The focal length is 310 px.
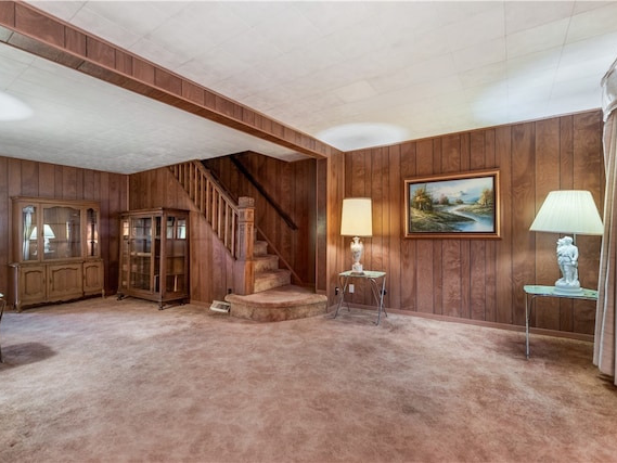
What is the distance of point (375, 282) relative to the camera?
4.37 meters

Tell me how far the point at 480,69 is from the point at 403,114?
0.90 meters

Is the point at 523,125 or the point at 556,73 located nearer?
the point at 556,73

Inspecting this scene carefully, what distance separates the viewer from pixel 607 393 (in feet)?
7.03

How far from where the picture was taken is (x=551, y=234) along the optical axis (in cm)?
333

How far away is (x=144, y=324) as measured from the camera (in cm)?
383

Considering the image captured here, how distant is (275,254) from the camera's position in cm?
549

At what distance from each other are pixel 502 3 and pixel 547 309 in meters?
3.06

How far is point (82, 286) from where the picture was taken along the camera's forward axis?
17.3 feet

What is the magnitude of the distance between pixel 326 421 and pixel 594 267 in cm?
316

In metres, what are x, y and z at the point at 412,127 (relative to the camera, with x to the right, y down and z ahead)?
(1.22, -1.22, 3.58)

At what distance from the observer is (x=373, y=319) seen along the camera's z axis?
13.0 ft

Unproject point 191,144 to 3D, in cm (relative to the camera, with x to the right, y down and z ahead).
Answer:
(-162, -120, 425)

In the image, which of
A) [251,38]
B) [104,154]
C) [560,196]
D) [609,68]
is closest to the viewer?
[251,38]

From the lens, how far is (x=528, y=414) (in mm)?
1890

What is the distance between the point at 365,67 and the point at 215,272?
11.6 feet

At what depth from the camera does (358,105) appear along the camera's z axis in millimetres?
2986

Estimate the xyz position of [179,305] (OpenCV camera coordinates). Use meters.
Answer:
(-2.05, 1.17, 4.89)

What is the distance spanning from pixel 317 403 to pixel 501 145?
3424 millimetres

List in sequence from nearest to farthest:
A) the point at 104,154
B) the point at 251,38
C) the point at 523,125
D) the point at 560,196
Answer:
1. the point at 251,38
2. the point at 560,196
3. the point at 523,125
4. the point at 104,154

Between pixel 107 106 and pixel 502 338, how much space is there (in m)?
4.63

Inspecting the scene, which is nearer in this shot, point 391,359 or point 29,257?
point 391,359
